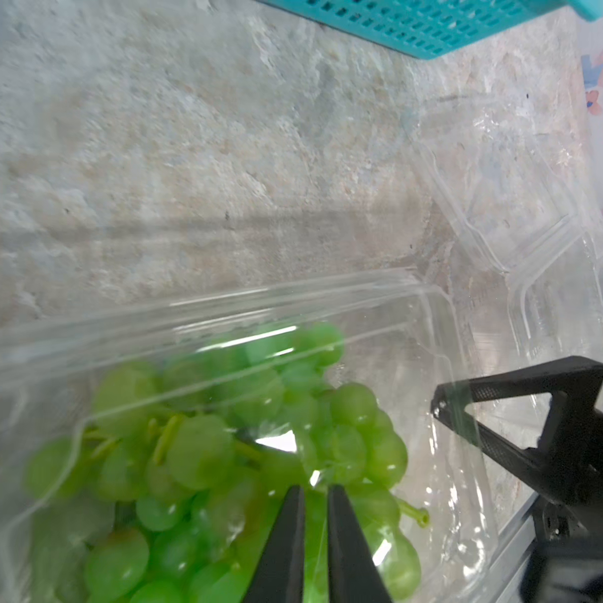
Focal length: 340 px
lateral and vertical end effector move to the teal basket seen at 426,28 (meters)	right: 0.071, up: 0.141
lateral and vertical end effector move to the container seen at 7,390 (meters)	left: 0.110, up: 0.010
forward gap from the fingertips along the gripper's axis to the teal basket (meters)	0.210
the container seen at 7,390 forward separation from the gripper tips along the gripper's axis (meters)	0.032
